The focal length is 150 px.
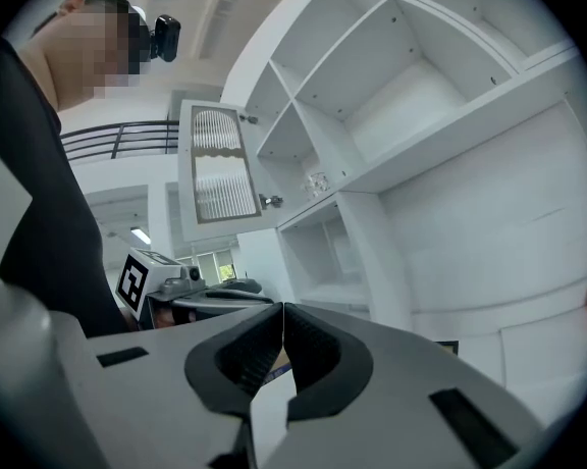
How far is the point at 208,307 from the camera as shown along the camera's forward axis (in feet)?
0.424

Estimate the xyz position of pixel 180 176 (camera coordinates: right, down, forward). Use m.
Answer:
(-0.353, -0.182, 0.397)

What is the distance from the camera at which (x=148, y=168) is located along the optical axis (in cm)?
132.2

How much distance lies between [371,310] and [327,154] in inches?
14.68

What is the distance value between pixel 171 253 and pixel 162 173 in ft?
3.235

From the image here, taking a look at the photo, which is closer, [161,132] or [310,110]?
[310,110]

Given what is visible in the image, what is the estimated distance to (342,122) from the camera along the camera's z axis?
496mm

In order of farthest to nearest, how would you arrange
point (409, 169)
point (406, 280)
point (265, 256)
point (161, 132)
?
point (161, 132)
point (265, 256)
point (406, 280)
point (409, 169)

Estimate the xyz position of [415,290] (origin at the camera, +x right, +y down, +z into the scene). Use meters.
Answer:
(0.391, 0.178, 0.410)

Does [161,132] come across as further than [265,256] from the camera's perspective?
Yes

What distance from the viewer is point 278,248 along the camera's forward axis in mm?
1051

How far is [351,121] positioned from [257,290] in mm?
1095

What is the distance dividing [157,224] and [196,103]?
1399mm

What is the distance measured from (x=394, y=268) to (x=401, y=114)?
46.4cm

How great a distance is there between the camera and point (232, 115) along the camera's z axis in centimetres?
56.6

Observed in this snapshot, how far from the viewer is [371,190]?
1.297 feet

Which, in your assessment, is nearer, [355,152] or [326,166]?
[326,166]

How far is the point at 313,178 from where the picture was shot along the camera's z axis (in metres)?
0.423

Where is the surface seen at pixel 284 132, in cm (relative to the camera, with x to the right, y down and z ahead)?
(-2.8, -37.3, 49.6)

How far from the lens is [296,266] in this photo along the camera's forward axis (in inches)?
20.91

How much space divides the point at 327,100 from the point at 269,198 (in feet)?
1.272

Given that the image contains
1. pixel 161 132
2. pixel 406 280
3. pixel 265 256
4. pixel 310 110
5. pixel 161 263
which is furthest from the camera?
pixel 161 132

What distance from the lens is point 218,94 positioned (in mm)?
2391
